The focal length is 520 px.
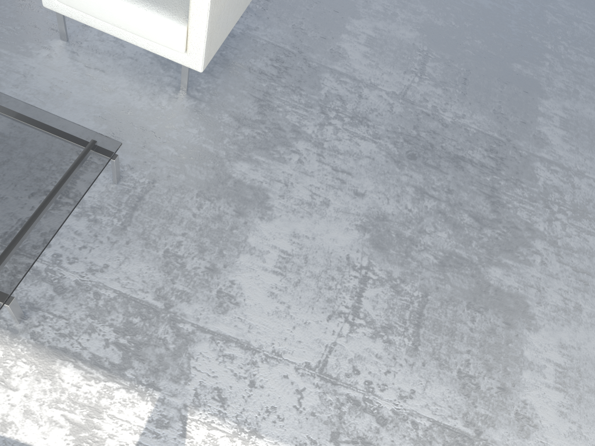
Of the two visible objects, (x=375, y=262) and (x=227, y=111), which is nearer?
(x=375, y=262)

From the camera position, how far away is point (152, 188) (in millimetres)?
2067

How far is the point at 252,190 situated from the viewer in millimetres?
2176

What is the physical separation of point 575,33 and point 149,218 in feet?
10.3

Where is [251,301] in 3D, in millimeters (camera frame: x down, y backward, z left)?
(292, -1911, 169)

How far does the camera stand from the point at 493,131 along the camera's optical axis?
2751mm

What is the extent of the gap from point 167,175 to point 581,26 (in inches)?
122

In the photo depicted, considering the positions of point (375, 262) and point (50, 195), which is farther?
point (375, 262)

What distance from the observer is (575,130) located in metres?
2.93

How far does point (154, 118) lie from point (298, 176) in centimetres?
68

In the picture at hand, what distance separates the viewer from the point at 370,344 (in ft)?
6.35

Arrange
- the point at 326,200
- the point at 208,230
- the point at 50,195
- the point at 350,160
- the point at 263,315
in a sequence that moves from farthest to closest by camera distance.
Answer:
the point at 350,160, the point at 326,200, the point at 208,230, the point at 263,315, the point at 50,195

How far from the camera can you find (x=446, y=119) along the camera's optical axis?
2.71 meters

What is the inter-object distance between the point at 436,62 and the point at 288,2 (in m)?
0.91

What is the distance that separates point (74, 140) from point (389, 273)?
1317 mm

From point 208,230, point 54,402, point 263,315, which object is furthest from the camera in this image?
point 208,230

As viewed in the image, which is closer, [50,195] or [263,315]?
[50,195]

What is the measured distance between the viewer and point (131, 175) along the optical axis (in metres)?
2.08

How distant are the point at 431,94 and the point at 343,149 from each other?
0.72 metres

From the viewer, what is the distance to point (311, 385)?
1.80m

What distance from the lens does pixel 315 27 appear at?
9.38 ft

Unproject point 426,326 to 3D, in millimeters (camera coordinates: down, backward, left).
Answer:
(407, -2033, -510)

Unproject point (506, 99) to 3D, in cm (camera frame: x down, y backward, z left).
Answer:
(-71, -293, -119)
